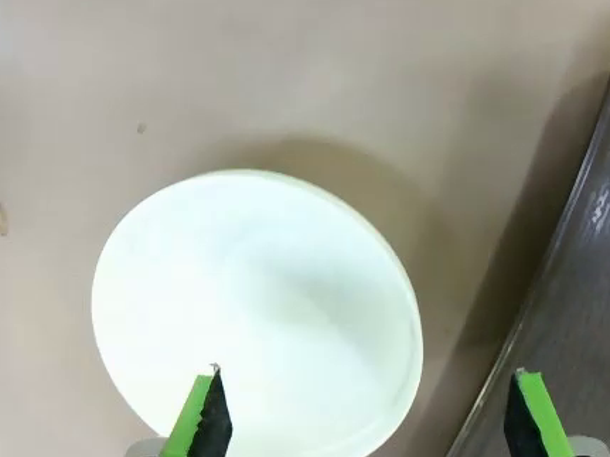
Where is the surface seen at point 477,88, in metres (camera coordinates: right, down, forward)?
(0.059, -0.049, 0.168)

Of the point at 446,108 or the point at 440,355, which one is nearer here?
the point at 446,108

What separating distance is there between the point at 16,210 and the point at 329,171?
15.4cm

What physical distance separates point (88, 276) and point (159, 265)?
0.088 metres

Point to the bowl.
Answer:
(261, 320)

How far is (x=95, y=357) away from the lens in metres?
0.240

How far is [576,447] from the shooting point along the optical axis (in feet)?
0.312

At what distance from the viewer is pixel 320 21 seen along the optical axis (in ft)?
0.564

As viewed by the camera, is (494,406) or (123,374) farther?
(494,406)

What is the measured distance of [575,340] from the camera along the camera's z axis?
18.4cm

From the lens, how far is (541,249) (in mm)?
180

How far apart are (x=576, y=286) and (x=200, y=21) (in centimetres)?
17.5

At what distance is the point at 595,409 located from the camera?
19.1 cm

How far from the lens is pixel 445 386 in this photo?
0.205 m

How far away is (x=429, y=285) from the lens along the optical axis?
193mm

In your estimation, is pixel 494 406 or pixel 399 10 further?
pixel 494 406

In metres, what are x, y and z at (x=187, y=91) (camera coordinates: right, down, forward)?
(-0.046, -0.052, 0.189)
